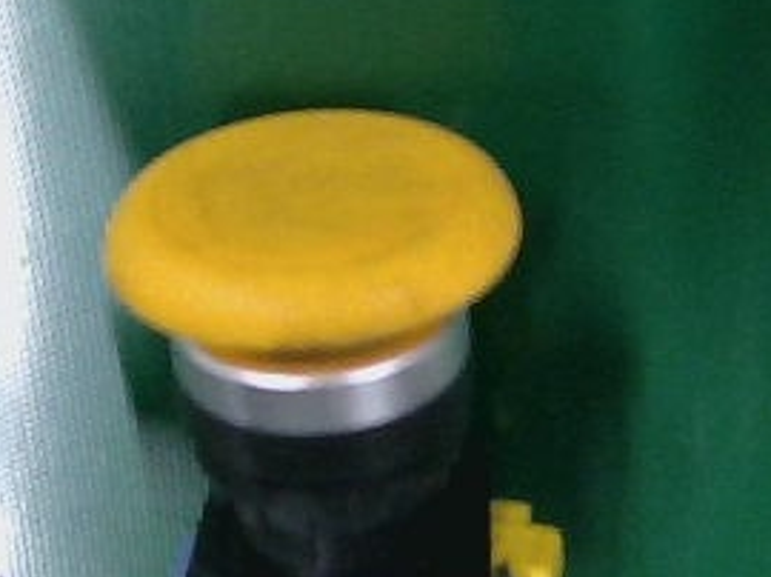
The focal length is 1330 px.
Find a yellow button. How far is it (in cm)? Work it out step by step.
Pixel: (318, 229)
Endpoints: (106, 259), (514, 205)
Span in pixels = √((514 − 106)² + (259 − 205)²) = 412 px
Real span ≈ 4.0 cm
Distance from the camera = focal length × real span ÷ span in pixels = 1330 × 4.0 ÷ 412 = 12.9 cm
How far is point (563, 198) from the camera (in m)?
0.140
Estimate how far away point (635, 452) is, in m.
0.150
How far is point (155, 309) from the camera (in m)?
0.125
